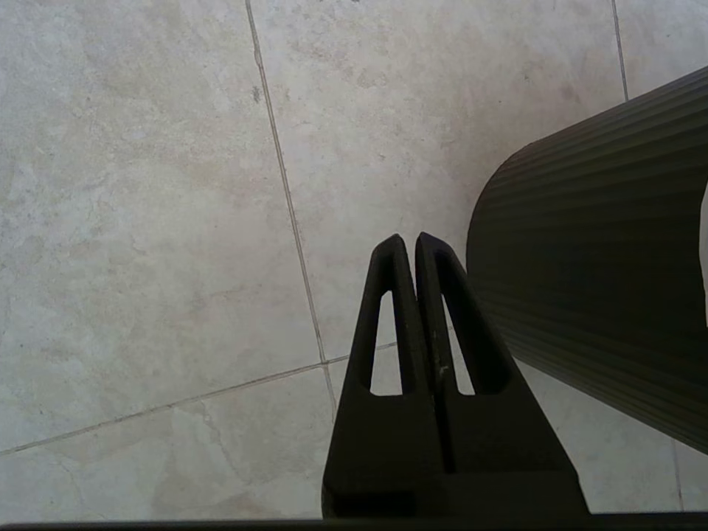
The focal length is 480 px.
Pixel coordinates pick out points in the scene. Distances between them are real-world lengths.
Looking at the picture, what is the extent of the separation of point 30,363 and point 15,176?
116 mm

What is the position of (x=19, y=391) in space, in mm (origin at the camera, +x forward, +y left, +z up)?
(302, 208, -79)

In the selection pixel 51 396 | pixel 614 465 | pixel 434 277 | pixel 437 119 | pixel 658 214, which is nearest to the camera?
pixel 434 277

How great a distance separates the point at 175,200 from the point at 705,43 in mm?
489

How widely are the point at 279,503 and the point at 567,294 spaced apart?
251mm

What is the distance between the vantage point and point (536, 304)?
0.279 metres

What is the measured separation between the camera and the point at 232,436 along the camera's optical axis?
33.8 cm

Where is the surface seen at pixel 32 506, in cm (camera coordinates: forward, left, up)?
(30.7, 20.4, -15.3)

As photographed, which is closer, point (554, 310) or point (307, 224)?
point (554, 310)

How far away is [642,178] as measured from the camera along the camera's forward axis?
20.5cm

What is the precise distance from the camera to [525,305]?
0.291 meters

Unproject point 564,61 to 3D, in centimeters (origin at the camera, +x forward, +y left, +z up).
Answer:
(39.6, -17.6, 17.0)

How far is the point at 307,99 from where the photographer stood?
0.344 m

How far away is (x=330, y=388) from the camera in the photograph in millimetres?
360

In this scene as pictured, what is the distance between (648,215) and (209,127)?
0.266m

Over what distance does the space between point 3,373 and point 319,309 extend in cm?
20.1

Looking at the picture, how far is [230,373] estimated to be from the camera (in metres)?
0.337

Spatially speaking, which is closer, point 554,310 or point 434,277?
point 434,277

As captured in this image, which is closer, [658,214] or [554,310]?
[658,214]

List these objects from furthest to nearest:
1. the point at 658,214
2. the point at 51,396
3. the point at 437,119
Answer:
the point at 437,119 → the point at 51,396 → the point at 658,214

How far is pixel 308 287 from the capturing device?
34.9cm

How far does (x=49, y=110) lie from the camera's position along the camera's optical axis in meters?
0.300

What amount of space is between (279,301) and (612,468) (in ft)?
1.140
